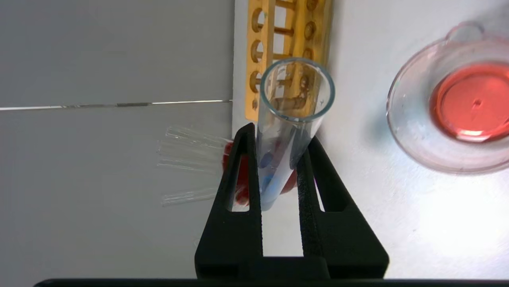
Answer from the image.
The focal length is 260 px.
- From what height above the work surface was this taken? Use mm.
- The camera is at 243mm.
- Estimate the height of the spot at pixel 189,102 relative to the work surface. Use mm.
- It's 79mm up.
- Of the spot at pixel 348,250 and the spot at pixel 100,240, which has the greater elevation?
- It's the spot at pixel 100,240.
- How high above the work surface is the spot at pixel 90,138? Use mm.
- It's 235mm up.
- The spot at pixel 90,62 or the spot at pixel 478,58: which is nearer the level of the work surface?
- It's the spot at pixel 478,58.
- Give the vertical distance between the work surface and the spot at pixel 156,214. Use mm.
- Its height is 151mm.
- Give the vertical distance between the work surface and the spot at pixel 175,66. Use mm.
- It's 100mm up.
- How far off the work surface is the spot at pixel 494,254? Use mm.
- Its height is 0mm.
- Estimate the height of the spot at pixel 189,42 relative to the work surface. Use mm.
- It's 75mm up.
